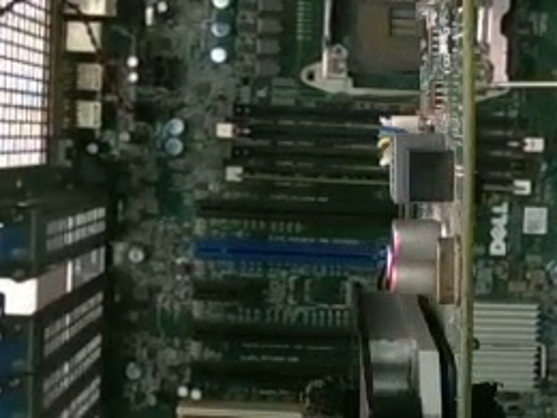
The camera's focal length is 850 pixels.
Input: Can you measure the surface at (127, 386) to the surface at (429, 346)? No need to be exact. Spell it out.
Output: thirty-three centimetres
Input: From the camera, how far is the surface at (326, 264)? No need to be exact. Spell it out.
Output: forty-two centimetres
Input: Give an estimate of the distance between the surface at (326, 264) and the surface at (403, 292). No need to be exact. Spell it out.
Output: twenty-seven centimetres
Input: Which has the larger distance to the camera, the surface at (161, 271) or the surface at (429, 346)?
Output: the surface at (161, 271)
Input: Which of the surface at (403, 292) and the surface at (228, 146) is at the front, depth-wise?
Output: the surface at (403, 292)
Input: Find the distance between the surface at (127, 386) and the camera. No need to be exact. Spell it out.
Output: forty-four centimetres
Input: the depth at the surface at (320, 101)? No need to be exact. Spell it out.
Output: forty-two centimetres
